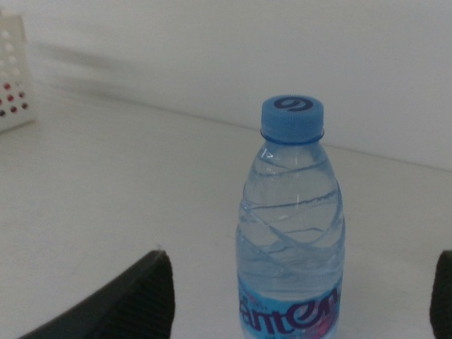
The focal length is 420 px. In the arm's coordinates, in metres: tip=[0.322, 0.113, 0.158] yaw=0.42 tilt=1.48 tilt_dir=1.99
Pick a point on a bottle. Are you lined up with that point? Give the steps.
Bottle: pixel (292, 221)
Where the gripper would land if lowered straight down: below the picture
Gap right in the picture ≈ -0.001 m
Gap up in the picture ≈ 0.094 m
Picture right, in the arm's axes = (cos(yaw), sin(yaw)) = (cos(0.42), sin(0.42)) = (0.913, 0.408)
Picture up, in the arm's axes = (-sin(yaw), cos(yaw)) = (-0.408, 0.913)
Move = gap right × picture right + gap up × picture up = -0.001 × (0.913, 0.408) + 0.094 × (-0.408, 0.913) = (-0.039, 0.085) m
New position = tip + move = (0.322, 0.113) + (-0.039, 0.085) = (0.283, 0.198) m
Distance to move = √((-0.039)² + 0.085²) = 0.094 m
Lined up (within 0.02 m)? 0.094 ≥ 0.02, so no
